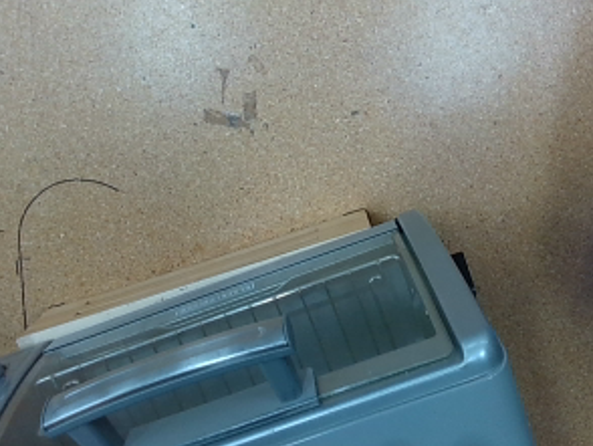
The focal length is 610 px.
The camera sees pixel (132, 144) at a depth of 21 inches.
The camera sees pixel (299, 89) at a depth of 20 inches.
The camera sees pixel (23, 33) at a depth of 20 inches.
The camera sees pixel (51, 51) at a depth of 20 inches.
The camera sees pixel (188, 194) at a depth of 21 inches.
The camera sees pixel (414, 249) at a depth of 16 inches.
